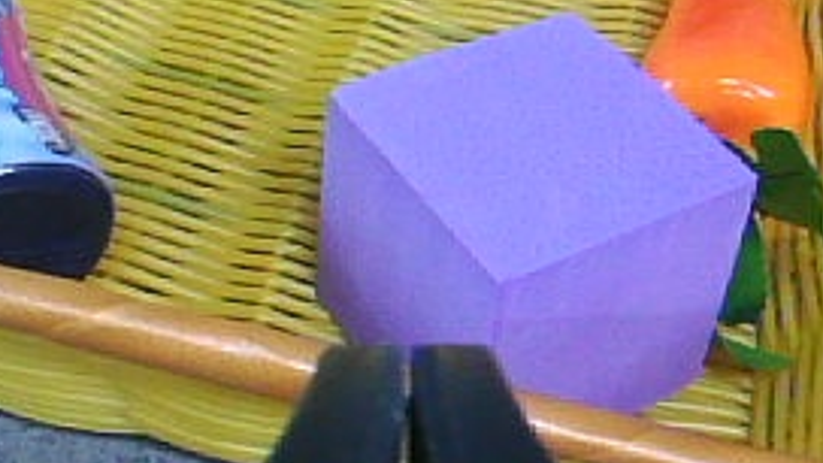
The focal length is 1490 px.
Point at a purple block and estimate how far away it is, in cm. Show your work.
Position in the image: (524, 201)
Endpoints: (327, 138), (735, 255)
Apparent span = √((735 - 327)² + (255 - 138)²) = 424 px
Physical span ≈ 8.3 cm
Distance = focal length × physical span / apparent span = 1490 × 8.3 / 424 = 29.2 cm
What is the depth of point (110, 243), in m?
0.30
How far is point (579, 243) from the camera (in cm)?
26.4
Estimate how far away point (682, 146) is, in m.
0.29
